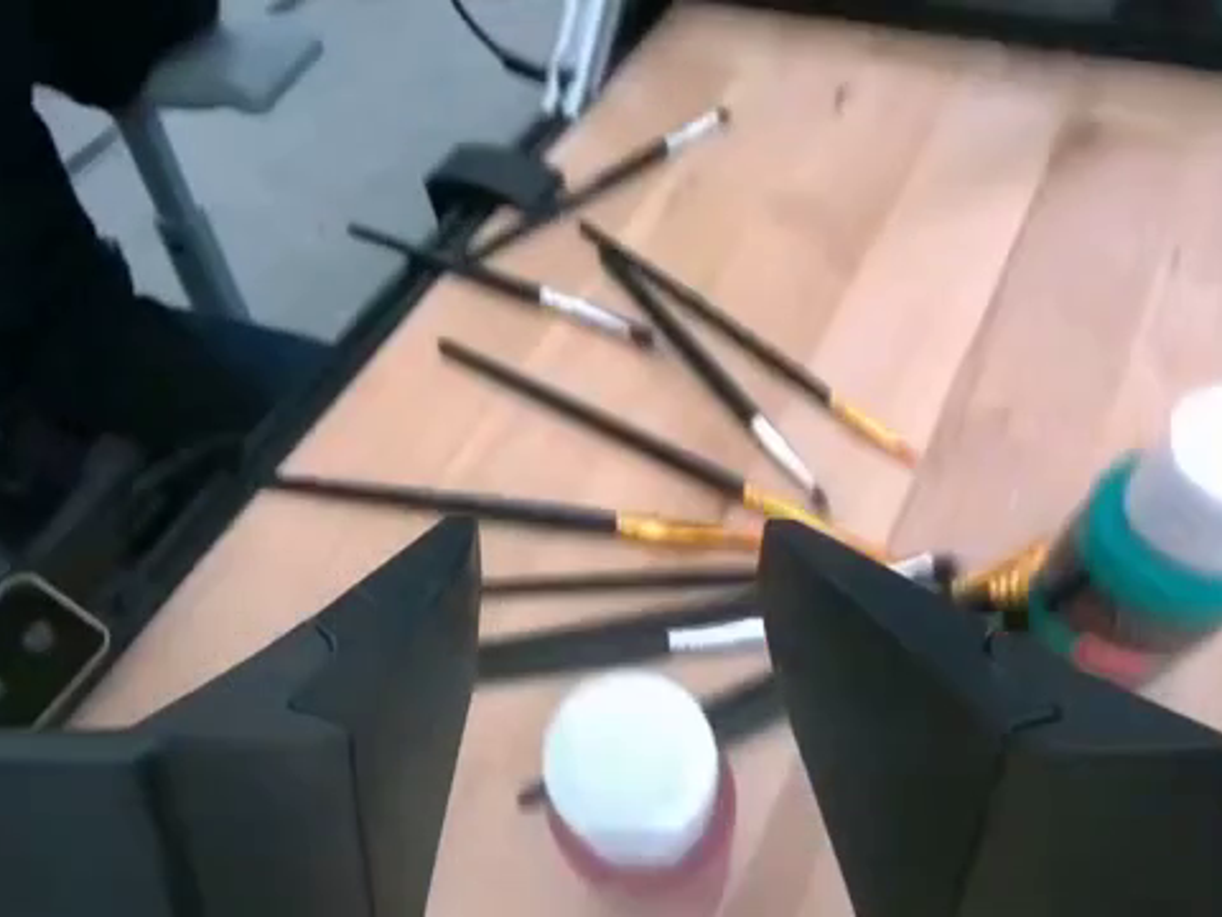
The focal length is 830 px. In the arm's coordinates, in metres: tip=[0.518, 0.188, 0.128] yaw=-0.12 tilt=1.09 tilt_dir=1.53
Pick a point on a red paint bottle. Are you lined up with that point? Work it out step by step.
Red paint bottle: at (632, 762)
Going straight down, the gripper lands at: (645, 696)
Offset right in the picture ≈ -0.003 m
Offset up in the picture ≈ -0.010 m
Picture right, in the arm's axes = (cos(yaw), sin(yaw)) = (cos(-0.12), sin(-0.12)) = (0.993, -0.120)
Picture up, in the arm's axes = (-sin(yaw), cos(yaw)) = (0.120, 0.993)
Move = offset right * picture right + offset up * picture up = -0.003 * (0.993, -0.120) + (-0.010) * (0.120, 0.993) = (-0.004, -0.010) m
Target = tip + move = (0.518, 0.188) + (-0.004, -0.010) = (0.514, 0.178) m
Length of the move = sqrt((-0.004)^2 + (-0.010)^2) = 0.011 m
Lined up (within 0.02 m)? 0.011 < 0.02, so yes
